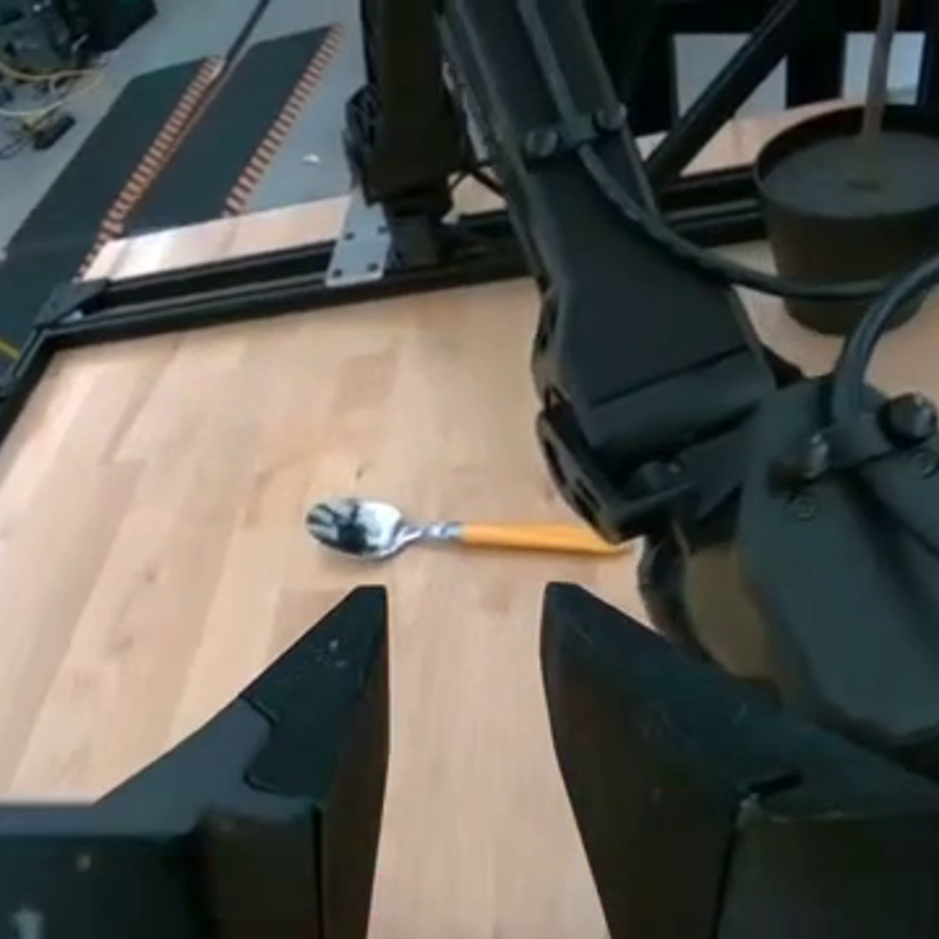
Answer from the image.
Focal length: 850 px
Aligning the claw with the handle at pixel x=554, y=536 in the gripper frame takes 0.082 meters right and 0.140 meters down.
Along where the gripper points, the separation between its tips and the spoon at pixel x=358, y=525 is 0.380 meters.
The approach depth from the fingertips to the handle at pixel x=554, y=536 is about 0.344 meters.
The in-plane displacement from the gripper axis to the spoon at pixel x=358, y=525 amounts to 0.031 meters left and 0.149 meters down.
